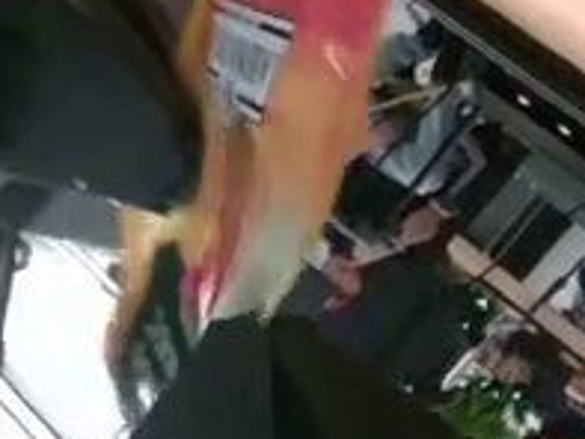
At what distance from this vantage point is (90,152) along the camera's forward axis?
0.531 ft

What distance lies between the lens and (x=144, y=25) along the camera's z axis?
0.174 metres

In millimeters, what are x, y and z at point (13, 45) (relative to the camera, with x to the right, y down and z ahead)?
(-49, -30, 162)

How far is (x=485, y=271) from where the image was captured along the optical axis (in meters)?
2.761

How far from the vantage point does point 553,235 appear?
9.165ft

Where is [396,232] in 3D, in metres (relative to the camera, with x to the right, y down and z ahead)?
(0.309, 0.037, 3.073)

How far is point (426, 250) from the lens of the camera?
9.555 feet

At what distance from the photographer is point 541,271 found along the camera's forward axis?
2.787 meters

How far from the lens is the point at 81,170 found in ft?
0.532

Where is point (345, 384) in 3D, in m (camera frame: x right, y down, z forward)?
(0.004, 0.014, 0.086)

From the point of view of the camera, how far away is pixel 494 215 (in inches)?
113.21

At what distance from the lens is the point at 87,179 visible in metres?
0.162
